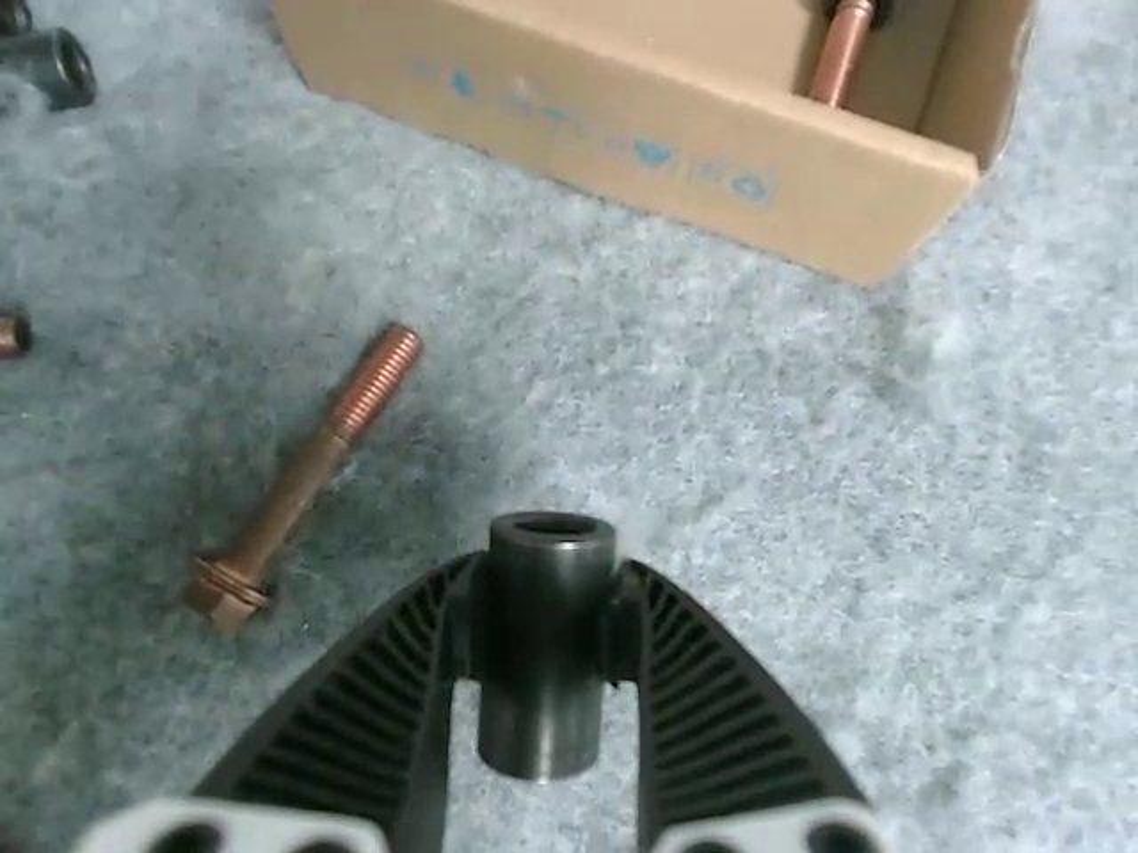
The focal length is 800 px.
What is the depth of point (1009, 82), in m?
0.155
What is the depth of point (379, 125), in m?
0.200
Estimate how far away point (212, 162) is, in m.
0.196
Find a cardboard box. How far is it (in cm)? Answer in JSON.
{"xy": [623, 125], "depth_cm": 16.9}
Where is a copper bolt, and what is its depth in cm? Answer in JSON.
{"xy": [312, 470], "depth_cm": 17.3}
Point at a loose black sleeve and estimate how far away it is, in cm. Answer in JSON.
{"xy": [54, 68], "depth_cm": 18.8}
